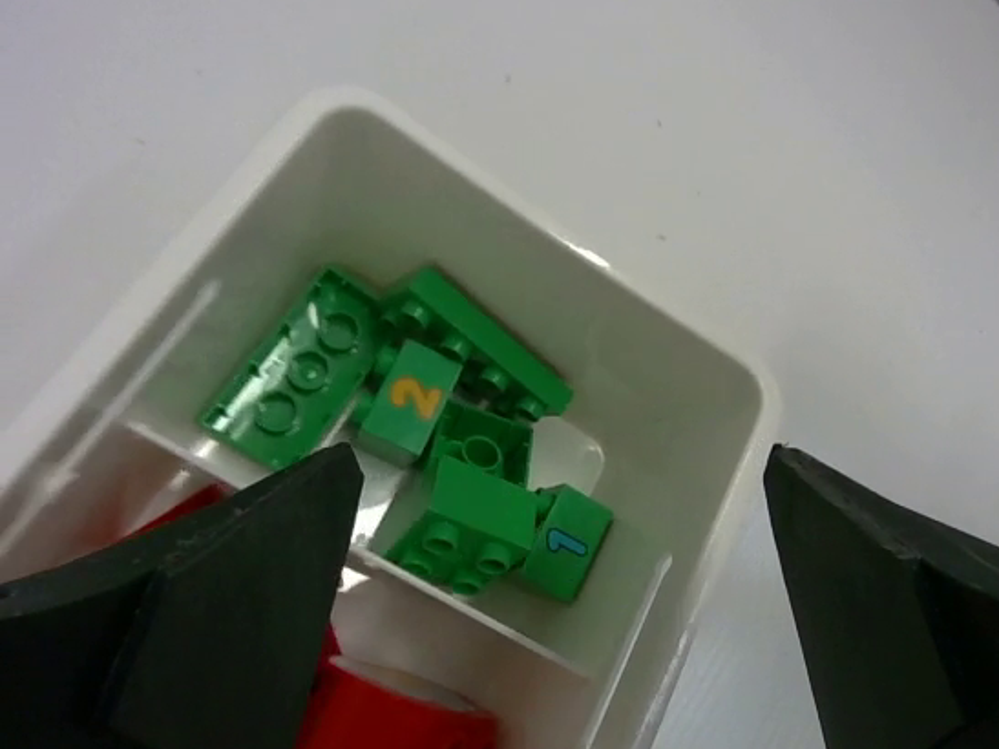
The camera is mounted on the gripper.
At its longest, the green lego at 274,411 measures roughly 6 cm.
